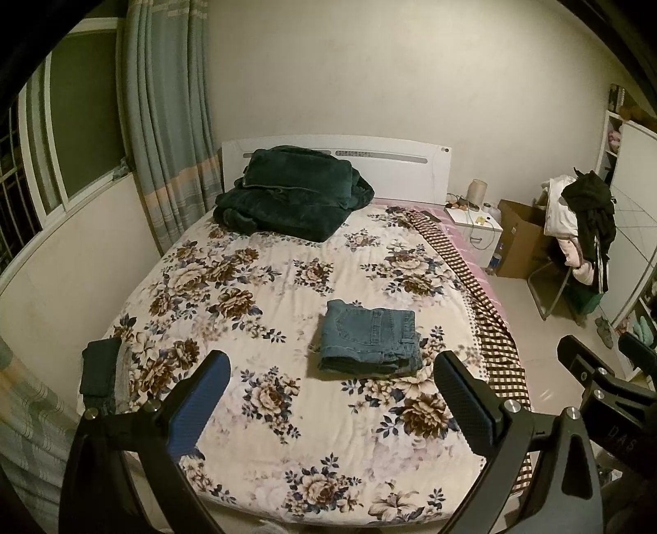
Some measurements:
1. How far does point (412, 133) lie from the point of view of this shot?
That's 1608 millimeters.
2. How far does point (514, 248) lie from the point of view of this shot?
That's 1706 millimeters.
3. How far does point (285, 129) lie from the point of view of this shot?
That's 1680 millimeters.
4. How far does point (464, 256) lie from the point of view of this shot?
That's 1292 millimeters.
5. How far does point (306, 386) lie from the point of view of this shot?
That's 760 millimeters.
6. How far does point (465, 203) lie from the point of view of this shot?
That's 1833 millimeters.
